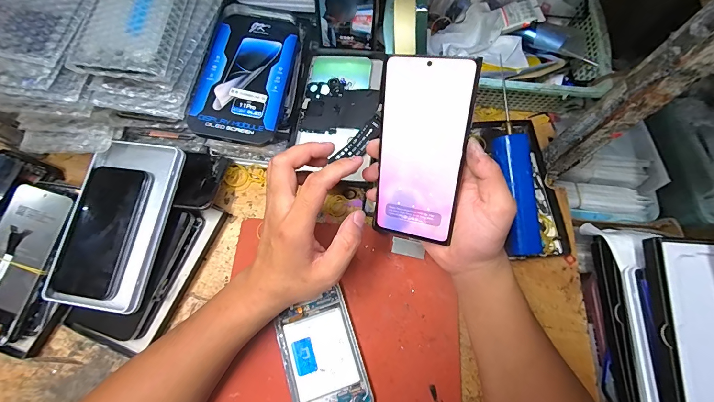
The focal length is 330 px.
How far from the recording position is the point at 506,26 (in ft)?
1.338

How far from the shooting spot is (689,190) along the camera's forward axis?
54.2cm

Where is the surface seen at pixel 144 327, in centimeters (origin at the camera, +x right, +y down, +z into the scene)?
(-22.3, 13.3, 34.4)

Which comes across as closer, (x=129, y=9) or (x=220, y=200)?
(x=129, y=9)

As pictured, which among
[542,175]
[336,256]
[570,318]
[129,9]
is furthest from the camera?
[542,175]

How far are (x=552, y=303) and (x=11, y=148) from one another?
68.2cm

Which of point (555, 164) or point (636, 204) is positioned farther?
point (636, 204)

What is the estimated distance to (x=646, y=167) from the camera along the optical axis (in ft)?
1.700

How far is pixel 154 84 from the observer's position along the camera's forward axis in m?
0.321

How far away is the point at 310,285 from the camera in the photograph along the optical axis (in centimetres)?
28.9

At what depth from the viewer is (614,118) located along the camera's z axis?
0.306m

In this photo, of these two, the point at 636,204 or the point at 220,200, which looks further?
the point at 636,204

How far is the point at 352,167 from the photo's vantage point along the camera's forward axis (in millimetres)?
280

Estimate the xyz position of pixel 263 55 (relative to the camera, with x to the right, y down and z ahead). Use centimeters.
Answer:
(-10.7, -16.7, 37.7)

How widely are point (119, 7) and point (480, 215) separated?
396 mm

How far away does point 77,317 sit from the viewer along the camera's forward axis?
34.3 cm

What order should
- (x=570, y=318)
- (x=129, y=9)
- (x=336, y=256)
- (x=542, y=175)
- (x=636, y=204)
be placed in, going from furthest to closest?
(x=636, y=204) > (x=542, y=175) > (x=570, y=318) > (x=129, y=9) > (x=336, y=256)

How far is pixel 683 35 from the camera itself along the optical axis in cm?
24.1

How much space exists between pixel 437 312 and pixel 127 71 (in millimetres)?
388

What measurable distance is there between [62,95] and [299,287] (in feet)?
0.947

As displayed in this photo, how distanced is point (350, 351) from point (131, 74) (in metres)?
0.343

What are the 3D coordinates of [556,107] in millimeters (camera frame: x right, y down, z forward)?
(265, -124, 435)

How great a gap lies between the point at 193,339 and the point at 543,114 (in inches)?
19.36
